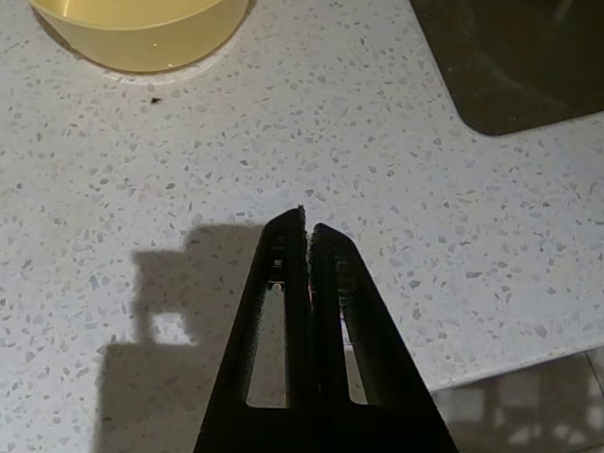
In camera coordinates, point (376, 109) has a depth of 279 millimeters.
In camera coordinates, point (398, 199) has a depth of 263 millimeters.
In camera coordinates, point (0, 335) has a depth of 231 millimeters.
In camera coordinates, point (22, 316) has a depth of 234 millimeters.
In camera coordinates, point (456, 143) has a depth of 274 millimeters.
In camera coordinates, point (78, 370) has a depth of 228 millimeters.
The camera is separated from point (106, 418) by 222 millimeters.
A string stretched from point (106, 418) to point (0, 335) would measure 58 millimeters.
